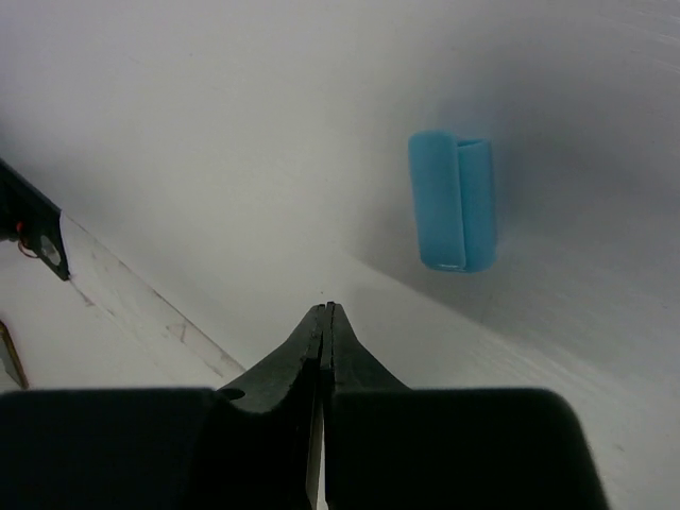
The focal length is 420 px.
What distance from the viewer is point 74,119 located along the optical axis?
277 mm

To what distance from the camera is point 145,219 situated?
272mm

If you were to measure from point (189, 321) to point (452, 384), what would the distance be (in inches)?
7.54

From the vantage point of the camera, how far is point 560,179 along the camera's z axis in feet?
0.375

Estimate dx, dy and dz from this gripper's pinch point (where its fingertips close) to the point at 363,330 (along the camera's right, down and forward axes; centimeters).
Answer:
(1.5, 1.3, 3.8)

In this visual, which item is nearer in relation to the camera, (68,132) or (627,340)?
(627,340)

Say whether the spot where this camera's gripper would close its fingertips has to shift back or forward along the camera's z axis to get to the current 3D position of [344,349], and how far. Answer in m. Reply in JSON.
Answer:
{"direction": "back", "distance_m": 0.050}

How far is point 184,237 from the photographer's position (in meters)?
0.251

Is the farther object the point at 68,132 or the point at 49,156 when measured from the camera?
the point at 49,156

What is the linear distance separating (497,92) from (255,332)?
0.182 metres

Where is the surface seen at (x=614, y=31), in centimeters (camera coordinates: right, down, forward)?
(6.2, -5.2, 9.5)

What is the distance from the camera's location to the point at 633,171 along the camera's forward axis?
10.4 cm

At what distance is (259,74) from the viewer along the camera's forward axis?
0.539ft

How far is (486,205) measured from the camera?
0.119 m

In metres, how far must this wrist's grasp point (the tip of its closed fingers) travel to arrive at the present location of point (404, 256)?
0.035

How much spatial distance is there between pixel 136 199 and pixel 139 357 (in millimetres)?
184

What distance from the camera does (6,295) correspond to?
0.630 meters

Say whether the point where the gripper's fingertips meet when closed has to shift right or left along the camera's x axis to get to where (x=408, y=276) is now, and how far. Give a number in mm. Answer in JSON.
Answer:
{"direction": "right", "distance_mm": 30}

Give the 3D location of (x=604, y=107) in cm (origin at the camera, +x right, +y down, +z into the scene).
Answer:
(6.4, -3.7, 10.2)

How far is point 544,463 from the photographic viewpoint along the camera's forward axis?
30mm

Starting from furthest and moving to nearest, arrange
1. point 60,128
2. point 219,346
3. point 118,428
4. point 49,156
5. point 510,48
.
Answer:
point 49,156, point 60,128, point 219,346, point 510,48, point 118,428

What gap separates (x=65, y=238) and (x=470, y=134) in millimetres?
385

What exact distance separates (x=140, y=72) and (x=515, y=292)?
0.205m

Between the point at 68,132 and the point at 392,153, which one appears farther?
the point at 68,132

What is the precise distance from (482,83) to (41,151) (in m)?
0.360

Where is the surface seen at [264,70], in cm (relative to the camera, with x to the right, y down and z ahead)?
(-3.0, -7.3, 16.2)

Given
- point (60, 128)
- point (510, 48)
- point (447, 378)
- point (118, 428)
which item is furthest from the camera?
point (60, 128)
